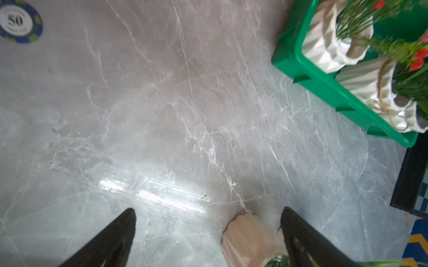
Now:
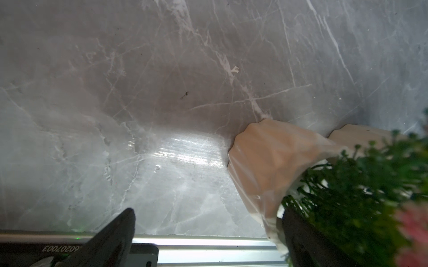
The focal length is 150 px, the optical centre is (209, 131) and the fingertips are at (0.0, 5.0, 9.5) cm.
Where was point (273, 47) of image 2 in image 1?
[255, 174]
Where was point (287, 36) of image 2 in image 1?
[262, 169]
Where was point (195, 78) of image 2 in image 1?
[212, 187]
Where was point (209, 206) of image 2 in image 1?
out of view
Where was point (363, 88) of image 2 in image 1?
[301, 197]
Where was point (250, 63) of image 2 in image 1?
[242, 181]
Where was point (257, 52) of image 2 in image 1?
[246, 176]
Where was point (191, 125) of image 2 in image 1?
[204, 214]
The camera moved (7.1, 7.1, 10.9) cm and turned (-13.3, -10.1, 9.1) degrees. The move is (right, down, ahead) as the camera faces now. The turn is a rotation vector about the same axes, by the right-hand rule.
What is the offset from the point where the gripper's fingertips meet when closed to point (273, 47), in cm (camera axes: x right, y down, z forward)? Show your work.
Same point in image 1: (255, 174)
Lens distortion: small, but non-square pixels can throw off triangulation
Estimated depth ≈ 14.9 cm
Right of the camera ≈ 6.3 cm
Down from the camera ≈ -7.8 cm
Offset = (right, down, depth) − fingertips = (6.3, -7.8, 14.9) − (0.0, 5.0, 9.5) = (6.3, -12.8, 5.4) cm
If I closed now, would that point be between the fingertips? no
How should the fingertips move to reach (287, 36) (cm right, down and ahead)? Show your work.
Same point in image 1: (262, 169)
Lens distortion: small, but non-square pixels can throw off triangulation
Estimated depth ≈ 14.9 cm
Right of the camera ≈ 7.7 cm
Down from the camera ≈ -8.8 cm
Offset = (right, down, depth) − fingertips = (7.7, -8.8, 14.9) − (0.0, 5.0, 9.5) = (7.7, -13.8, 5.4) cm
If I closed now, would that point be between the fingertips? no
